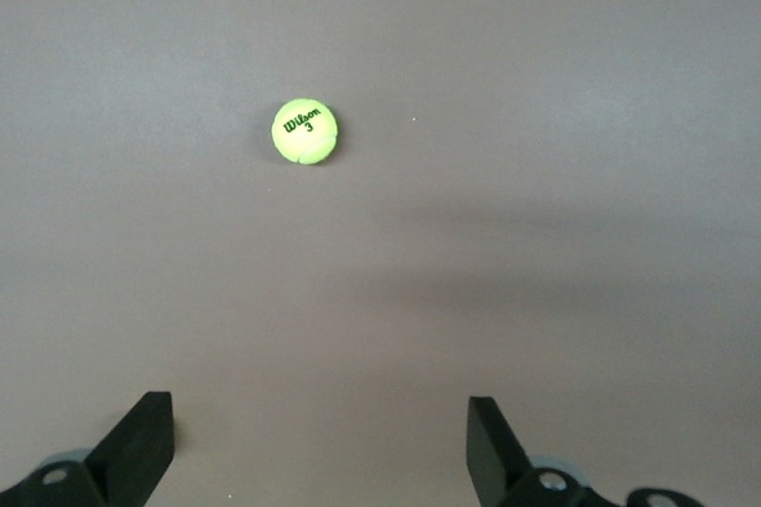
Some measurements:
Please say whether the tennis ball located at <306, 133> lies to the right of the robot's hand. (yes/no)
No.
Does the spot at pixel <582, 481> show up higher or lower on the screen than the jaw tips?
Lower.
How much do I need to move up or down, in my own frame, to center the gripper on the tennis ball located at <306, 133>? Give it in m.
up 0.135
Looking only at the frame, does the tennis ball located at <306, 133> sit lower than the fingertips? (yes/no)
No.
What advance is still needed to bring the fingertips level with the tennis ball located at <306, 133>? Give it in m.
0.360
